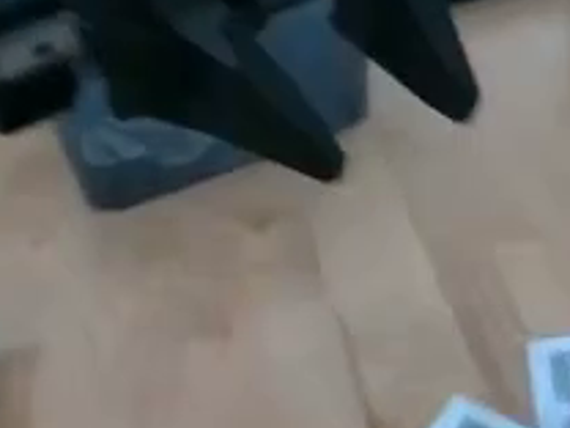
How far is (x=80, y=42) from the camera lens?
0.857 feet

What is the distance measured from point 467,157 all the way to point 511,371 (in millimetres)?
166

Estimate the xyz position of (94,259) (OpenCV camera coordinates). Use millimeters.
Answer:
(-104, 24, 475)

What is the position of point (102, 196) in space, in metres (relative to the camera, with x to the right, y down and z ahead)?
(-0.106, -0.011, 0.509)

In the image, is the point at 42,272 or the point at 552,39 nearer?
the point at 42,272

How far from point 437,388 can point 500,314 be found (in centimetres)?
5.1

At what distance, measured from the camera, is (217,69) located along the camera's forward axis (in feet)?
0.798

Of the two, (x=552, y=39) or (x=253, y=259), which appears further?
(x=552, y=39)

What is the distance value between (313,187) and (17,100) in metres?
0.249

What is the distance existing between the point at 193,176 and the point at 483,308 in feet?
0.648

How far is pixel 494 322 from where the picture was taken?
384 millimetres

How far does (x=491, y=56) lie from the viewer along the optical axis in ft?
1.941

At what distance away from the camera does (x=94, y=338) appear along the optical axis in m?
0.416

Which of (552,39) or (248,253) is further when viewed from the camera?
(552,39)

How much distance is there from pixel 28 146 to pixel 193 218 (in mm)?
178

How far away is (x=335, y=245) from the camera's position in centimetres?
44.9

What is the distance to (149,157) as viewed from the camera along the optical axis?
1.665 ft

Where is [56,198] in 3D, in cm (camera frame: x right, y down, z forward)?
(-14.2, -1.0, 54.0)

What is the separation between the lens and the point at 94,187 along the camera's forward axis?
1.662ft

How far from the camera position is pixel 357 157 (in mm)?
517

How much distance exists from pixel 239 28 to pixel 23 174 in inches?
14.33
